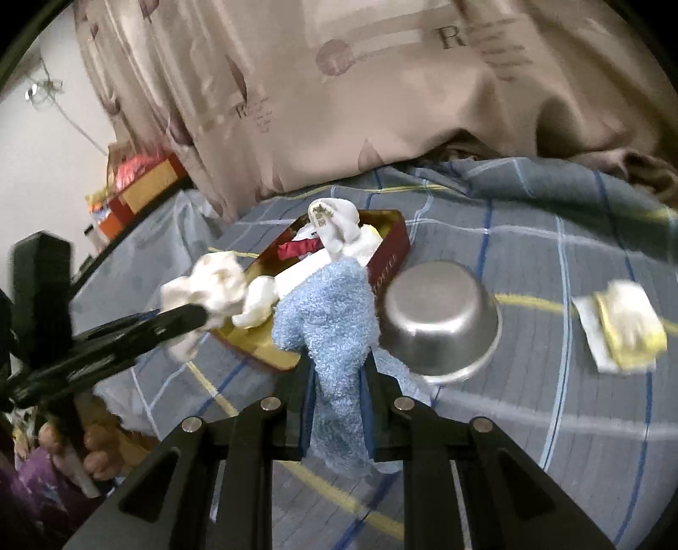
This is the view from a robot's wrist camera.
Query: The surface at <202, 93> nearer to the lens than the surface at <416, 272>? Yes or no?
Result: No
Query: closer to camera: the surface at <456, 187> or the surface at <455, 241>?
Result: The surface at <455, 241>
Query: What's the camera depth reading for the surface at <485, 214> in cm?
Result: 30.6 cm
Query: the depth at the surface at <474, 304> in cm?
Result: 18.4 cm
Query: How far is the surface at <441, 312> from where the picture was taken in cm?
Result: 19.0 cm
